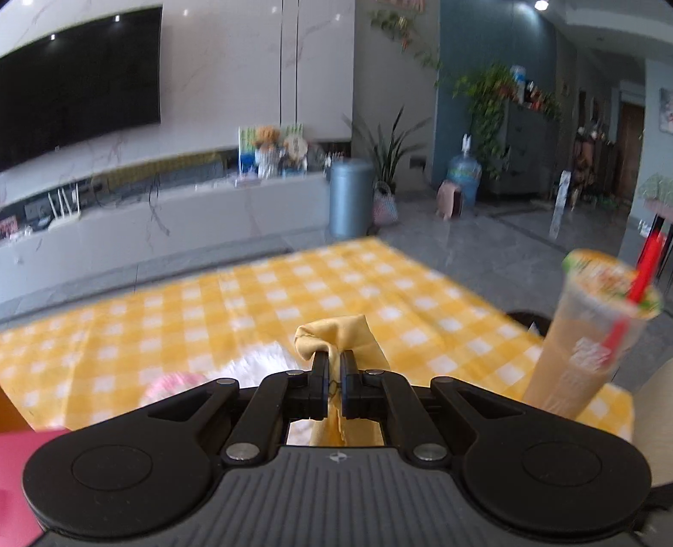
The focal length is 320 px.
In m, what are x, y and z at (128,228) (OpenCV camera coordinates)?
(-0.968, -0.216, 1.248)

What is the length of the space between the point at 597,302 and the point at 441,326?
0.24 m

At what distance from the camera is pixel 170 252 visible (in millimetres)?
1403

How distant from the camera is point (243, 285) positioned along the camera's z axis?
45.7 cm

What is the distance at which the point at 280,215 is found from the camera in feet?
5.30

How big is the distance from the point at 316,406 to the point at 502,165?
104.46 inches

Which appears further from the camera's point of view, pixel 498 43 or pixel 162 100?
pixel 498 43

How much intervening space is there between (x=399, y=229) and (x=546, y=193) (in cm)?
212.5

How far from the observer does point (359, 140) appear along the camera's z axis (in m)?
1.91

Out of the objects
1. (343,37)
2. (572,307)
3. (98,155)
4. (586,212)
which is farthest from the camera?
(586,212)

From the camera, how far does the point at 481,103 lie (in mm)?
2064

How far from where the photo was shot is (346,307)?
41.4 centimetres

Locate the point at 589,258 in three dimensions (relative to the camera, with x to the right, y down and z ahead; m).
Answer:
(0.189, -0.013, 0.183)

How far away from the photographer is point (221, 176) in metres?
1.61

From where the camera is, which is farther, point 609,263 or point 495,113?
point 495,113

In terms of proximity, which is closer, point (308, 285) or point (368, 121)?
point (308, 285)

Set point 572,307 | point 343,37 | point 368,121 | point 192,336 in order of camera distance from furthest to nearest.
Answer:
point 368,121 > point 343,37 > point 192,336 > point 572,307

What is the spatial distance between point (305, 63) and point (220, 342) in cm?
173.3

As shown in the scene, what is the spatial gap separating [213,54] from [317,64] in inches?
23.44

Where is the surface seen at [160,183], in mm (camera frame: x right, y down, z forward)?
(-929, -482, 1462)

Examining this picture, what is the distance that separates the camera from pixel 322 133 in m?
1.78

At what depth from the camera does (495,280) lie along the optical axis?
130.0 cm

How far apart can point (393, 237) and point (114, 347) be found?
1490mm
